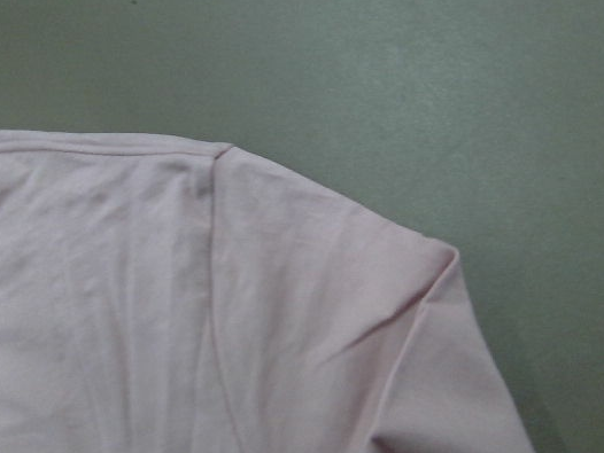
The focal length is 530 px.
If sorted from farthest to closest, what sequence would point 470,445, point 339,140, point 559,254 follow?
1. point 339,140
2. point 559,254
3. point 470,445

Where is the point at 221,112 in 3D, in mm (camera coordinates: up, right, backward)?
(50, -36, -233)

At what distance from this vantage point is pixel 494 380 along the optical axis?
0.168 metres

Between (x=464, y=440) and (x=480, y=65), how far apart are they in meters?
0.141

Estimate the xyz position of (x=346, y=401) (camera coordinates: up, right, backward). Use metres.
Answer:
(-0.061, 0.015, -0.184)

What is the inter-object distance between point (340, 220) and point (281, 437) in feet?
0.266

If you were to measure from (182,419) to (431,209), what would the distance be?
12.0cm

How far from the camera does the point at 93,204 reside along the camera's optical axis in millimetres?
232

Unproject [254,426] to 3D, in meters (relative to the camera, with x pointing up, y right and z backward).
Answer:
(-0.070, -0.017, -0.188)

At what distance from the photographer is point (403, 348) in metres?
0.178

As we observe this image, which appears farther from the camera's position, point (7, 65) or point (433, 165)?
point (7, 65)

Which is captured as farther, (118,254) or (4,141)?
(4,141)

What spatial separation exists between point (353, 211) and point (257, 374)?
7.0 centimetres

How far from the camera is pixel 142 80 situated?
0.248 meters

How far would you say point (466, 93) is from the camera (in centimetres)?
21.0

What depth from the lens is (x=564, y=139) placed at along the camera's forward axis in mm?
196

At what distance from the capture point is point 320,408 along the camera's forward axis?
0.185m

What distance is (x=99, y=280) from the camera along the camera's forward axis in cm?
22.0

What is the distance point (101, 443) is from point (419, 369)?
0.121 meters

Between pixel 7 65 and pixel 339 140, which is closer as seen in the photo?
pixel 339 140

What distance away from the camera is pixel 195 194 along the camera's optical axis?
0.222 meters

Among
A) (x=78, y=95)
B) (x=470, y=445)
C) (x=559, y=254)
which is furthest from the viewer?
(x=78, y=95)

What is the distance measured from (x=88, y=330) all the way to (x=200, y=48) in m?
0.134
